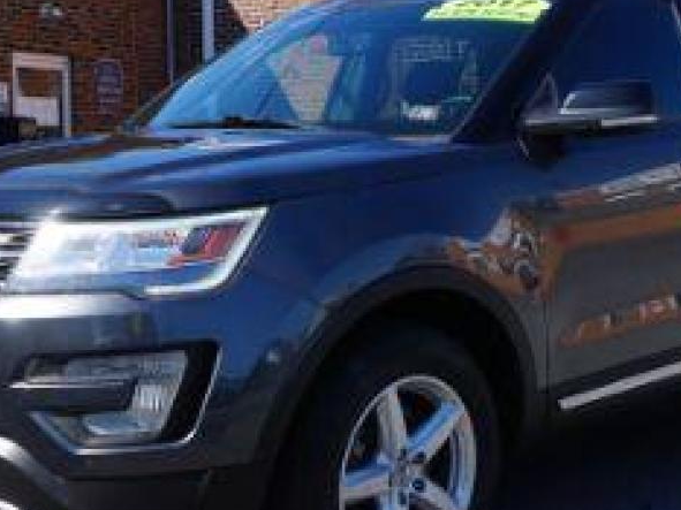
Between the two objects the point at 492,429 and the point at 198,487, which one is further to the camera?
the point at 492,429

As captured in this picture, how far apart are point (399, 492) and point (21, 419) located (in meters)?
1.07

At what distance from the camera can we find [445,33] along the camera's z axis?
420cm

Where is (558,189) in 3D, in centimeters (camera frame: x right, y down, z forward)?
(65, -20, 388)

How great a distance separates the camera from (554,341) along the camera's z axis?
3.86m

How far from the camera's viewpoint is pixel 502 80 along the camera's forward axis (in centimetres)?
391

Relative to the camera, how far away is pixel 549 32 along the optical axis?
4075 millimetres

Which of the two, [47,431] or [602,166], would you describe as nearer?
[47,431]

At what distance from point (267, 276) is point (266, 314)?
0.31 feet

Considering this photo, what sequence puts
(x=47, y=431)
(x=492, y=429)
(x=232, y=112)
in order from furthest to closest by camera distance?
(x=232, y=112)
(x=492, y=429)
(x=47, y=431)

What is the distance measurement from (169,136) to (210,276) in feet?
3.70

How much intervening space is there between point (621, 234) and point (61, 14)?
10682mm

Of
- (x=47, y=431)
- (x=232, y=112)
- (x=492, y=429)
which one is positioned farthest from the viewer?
(x=232, y=112)

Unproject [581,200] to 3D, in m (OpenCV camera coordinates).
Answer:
(0.73, -0.17, 3.95)

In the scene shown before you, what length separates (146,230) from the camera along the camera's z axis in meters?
3.01

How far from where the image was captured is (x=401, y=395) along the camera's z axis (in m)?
3.53

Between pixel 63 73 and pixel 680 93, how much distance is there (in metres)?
10.4

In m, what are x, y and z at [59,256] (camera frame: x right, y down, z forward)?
(-0.68, 0.00, 2.99)

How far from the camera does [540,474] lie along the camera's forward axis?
4918 mm

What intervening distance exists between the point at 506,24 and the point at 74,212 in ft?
5.72

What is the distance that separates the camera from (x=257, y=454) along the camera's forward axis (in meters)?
3.03

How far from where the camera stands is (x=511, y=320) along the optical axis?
145 inches
